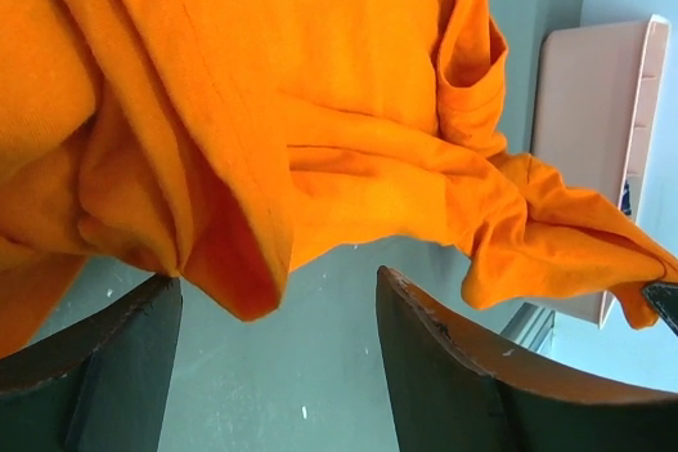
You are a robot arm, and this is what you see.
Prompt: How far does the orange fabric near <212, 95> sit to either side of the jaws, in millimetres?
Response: left by 15 mm

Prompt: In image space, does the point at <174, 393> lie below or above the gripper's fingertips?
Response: below

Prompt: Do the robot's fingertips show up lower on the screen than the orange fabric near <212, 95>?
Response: yes

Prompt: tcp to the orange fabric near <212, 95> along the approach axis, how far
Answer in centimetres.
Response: about 1.3 cm

